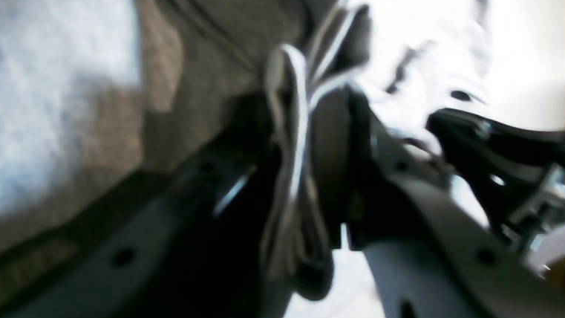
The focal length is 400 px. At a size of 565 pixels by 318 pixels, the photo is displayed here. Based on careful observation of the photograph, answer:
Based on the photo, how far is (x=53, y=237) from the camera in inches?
5.03

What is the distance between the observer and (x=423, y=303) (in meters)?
0.072

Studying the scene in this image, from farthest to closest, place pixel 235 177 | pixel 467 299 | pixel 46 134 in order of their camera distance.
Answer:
pixel 46 134, pixel 235 177, pixel 467 299

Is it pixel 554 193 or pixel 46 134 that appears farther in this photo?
pixel 554 193

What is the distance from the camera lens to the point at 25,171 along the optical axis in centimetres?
12.1

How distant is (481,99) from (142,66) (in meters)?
0.327

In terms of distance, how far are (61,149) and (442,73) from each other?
0.279 metres

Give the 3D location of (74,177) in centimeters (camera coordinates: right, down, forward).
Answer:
(-6.4, 0.5, 13.0)

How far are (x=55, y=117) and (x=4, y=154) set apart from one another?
0.016 m

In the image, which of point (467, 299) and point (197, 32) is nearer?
point (467, 299)

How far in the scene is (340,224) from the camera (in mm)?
102

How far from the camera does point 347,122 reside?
104mm

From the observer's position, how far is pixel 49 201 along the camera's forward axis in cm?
12.6

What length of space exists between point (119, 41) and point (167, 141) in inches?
1.44

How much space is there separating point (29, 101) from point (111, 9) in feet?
0.125

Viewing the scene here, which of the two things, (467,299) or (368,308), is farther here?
(368,308)

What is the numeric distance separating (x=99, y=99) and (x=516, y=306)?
0.126 metres

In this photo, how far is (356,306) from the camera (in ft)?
0.786

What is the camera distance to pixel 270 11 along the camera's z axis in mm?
134

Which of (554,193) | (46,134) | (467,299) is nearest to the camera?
(467,299)

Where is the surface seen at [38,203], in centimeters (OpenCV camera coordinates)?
(-7.1, 1.3, 12.4)

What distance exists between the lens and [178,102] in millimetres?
136

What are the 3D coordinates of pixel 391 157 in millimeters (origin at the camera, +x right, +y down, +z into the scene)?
(25, 0, 89)
